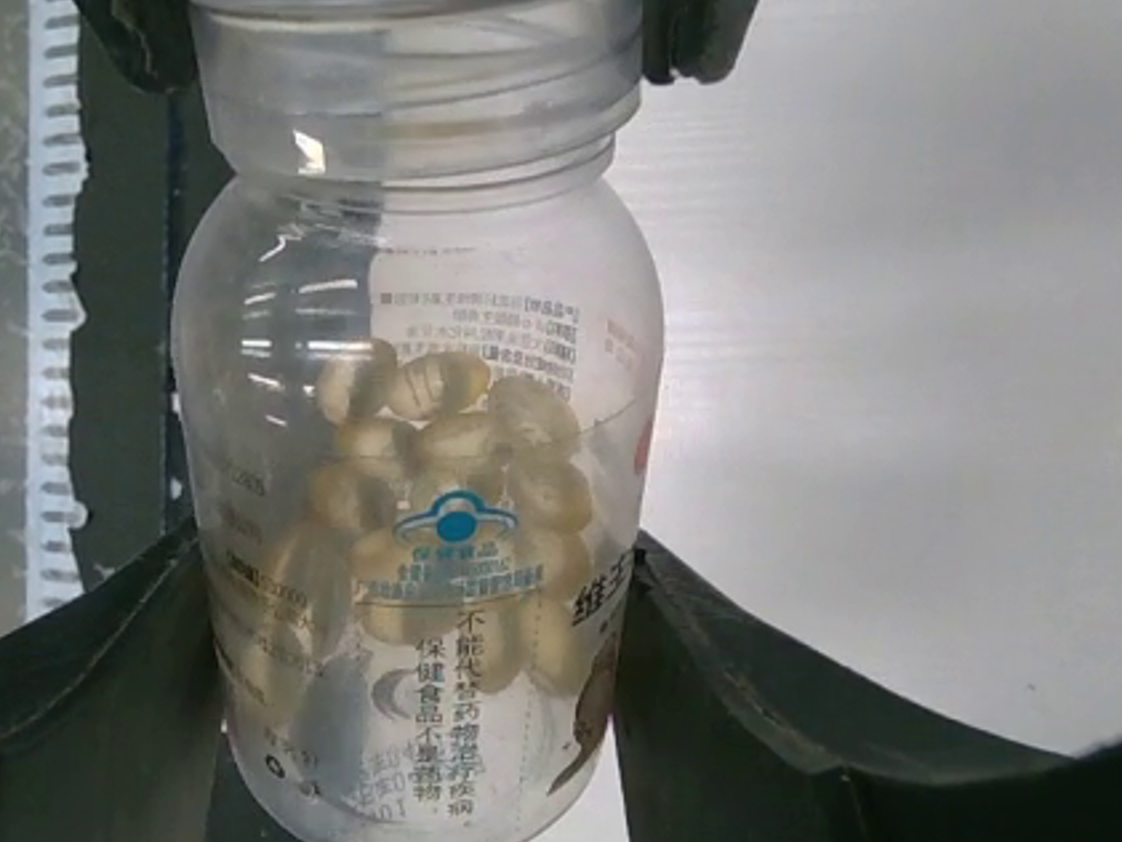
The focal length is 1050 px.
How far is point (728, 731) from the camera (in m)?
0.080
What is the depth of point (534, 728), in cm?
11.0
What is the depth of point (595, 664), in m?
0.113
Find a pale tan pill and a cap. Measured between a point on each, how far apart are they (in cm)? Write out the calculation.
Pale tan pill: pixel (355, 379), depth: about 8.8 cm
Cap: pixel (443, 46), depth: about 7.4 cm
Offset across the image: about 2.4 cm
Depth offset = 8.8 - 7.4 = 1.4 cm
Straight-line distance = sqrt(offset across the image^2 + depth offset^2) = sqrt(2.4^2 + 1.4^2) = 2.8 cm
